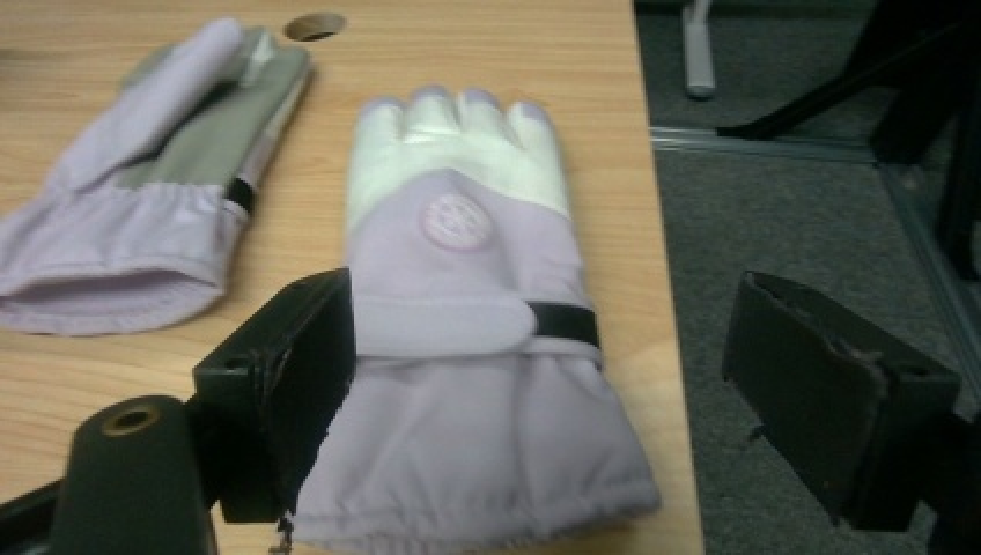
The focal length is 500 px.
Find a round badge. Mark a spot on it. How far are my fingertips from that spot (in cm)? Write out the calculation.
Where the fingertips would meet: at (529, 306), depth ≈ 11.2 cm
Round badge: at (459, 225), depth ≈ 19.4 cm
Forward = object depth - fingertip depth = 19.4 - 11.2 = 8.2 cm
Right of the fingertips ≈ -2.1 cm
Down from the fingertips ≈ -2.6 cm
Total distance = √(forward² + right² + down²) = √(8.2² + (-2.1)² + (-2.6)²) = 8.9 cm
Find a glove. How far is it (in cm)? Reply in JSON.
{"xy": [116, 246], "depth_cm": 20.9}
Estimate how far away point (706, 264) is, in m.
0.990
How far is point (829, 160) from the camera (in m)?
1.161
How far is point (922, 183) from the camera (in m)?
1.088
